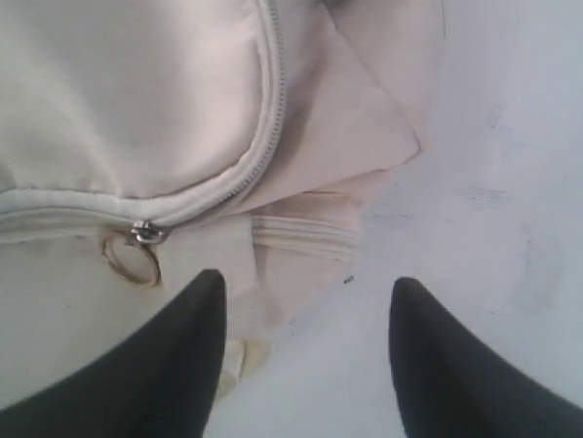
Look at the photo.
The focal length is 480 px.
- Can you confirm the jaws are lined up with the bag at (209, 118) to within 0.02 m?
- No
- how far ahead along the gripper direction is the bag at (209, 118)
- 2.3 in
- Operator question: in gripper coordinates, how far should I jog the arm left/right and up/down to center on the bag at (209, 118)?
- 1.3 in left; 1.4 in up
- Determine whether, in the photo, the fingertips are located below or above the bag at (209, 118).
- Below
